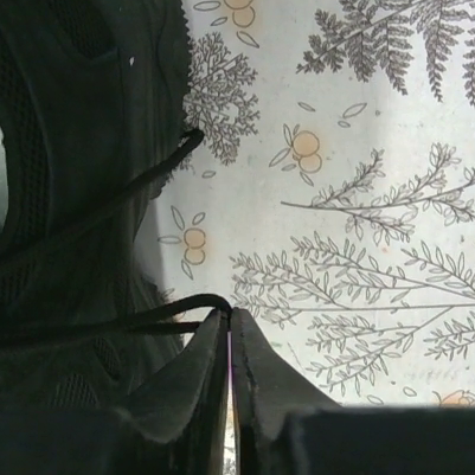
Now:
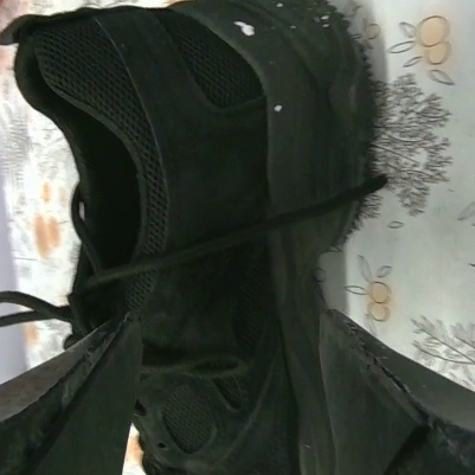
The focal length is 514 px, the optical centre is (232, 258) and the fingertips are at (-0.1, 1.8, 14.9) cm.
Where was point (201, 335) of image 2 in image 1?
[89, 316]
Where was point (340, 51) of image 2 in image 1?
[167, 3]
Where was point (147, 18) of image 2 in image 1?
out of view
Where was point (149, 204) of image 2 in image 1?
[26, 176]
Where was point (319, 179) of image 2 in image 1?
[157, 135]
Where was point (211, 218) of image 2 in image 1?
[93, 185]
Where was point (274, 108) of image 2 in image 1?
[128, 61]
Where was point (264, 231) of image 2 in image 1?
[132, 193]
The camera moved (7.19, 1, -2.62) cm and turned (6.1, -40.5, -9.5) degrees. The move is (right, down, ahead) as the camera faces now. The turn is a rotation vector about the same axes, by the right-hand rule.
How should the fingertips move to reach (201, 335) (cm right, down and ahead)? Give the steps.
In image 1: (89, 316)
Lens distortion: small
With the camera's turn undone = (89, 316) rotated by (-6.1, 40.5, 9.5) degrees = (456, 386)
Parallax in x = 456 - 201 = 255 px
Pixels from centre = 456 - 232 = 224 px
Depth = (focal length · move right - pixels from centre · move ahead) / parallax = (514 · 7.19 - 224 · (-2.62)) / 255 = (3695.66 - (-586.88)) / 255 = 4282.54 / 255 = 16.8 cm
Right of the camera = (x - centre x) · depth / focal length = (201 - 232) · 16.8 / 514 = -1.0 cm
Down from the camera = (y - centre y) · depth / focal length = (335 - 258) · 16.8 / 514 = 2.5 cm
From the fingertips = (right, down, depth) - fingertips = (-1.0, 2.5, 16.8) - (-0.1, 1.8, 14.9) = (-0.9, 0.7, 1.9) cm
Is that point where the fingertips would close? no
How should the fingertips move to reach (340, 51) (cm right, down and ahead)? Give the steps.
In image 1: (167, 3)
Lens distortion: small
With the camera's turn undone = (167, 3) rotated by (-6.1, 40.5, 9.5) degrees = (612, 50)
Parallax in x = 612 - 340 = 272 px
Pixels from centre = 612 - 232 = 380 px
Depth = (focal length · move right - pixels from centre · move ahead) / parallax = (514 · 7.19 - 380 · (-2.62)) / 272 = (3695.66 - (-995.6)) / 272 = 4691.26 / 272 = 17.2 cm
Right of the camera = (x - centre x) · depth / focal length = (340 - 232) · 17.2 / 514 = 3.6 cm
Down from the camera = (y - centre y) · depth / focal length = (51 - 258) · 17.2 / 514 = -6.9 cm
From the fingertips = (right, down, depth) - fingertips = (3.6, -6.9, 17.2) - (-0.1, 1.8, 14.9) = (3.7, -8.7, 2.3) cm
Is that point where the fingertips would close? no
